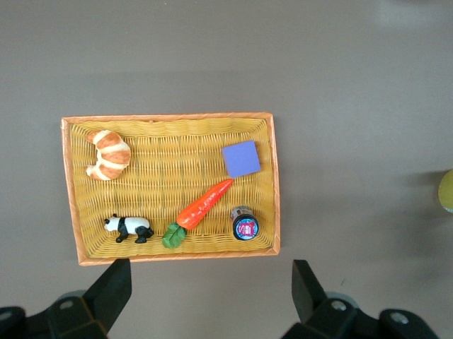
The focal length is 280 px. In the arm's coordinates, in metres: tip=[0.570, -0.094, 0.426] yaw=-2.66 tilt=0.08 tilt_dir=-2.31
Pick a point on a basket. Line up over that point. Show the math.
Basket: at (177, 160)
Spot straight below the gripper: (209, 191)
Offset right in the image ≈ -0.066 m
Offset up in the image ≈ 0.064 m
Image right, in the arm's axes = (cos(yaw), sin(yaw)) = (cos(-2.66), sin(-2.66)) = (-0.886, -0.463)
Image up, in the arm's axes = (-sin(yaw), cos(yaw)) = (0.463, -0.886)
Move = offset right × image right + offset up × image up = -0.066 × (-0.886, -0.463) + 0.064 × (0.463, -0.886) = (0.088, -0.026) m
Goal = tip + move = (0.570, -0.094) + (0.088, -0.026) = (0.658, -0.120) m
Length of the move = √(0.088² + (-0.026)²) = 0.092 m
Lined up already (within 0.02 m)? 0.092 ≥ 0.02, so no
